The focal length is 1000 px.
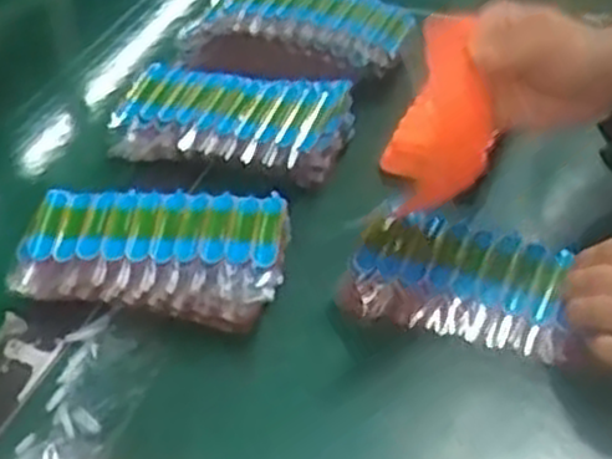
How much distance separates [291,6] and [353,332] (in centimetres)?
33.7

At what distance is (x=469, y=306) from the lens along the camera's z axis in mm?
596

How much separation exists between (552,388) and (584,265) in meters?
0.070

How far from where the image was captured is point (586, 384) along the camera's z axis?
0.569 meters

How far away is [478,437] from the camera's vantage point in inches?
22.17

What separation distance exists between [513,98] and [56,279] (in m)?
0.317

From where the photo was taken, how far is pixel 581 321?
0.563m

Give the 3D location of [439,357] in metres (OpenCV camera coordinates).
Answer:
(0.075, 0.073, 0.576)

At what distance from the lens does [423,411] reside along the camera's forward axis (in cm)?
57.2

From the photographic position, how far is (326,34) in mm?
789

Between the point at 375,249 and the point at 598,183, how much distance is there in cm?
18.0

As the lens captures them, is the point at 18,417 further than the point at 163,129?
No

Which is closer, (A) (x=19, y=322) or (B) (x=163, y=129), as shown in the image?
(A) (x=19, y=322)

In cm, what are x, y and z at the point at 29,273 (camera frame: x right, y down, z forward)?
(-17.0, 2.7, 60.2)

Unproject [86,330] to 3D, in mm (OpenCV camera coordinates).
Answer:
(-133, 61, 597)

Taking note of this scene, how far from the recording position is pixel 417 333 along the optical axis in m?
0.584

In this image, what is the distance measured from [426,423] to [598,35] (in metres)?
0.255

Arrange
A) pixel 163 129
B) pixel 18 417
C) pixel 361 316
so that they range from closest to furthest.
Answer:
pixel 18 417
pixel 361 316
pixel 163 129

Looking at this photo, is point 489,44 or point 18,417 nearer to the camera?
point 18,417

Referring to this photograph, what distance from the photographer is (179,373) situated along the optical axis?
1.889 feet

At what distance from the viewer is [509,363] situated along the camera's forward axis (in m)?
0.580

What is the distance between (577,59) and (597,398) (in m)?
0.210

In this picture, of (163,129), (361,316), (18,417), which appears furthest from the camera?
(163,129)
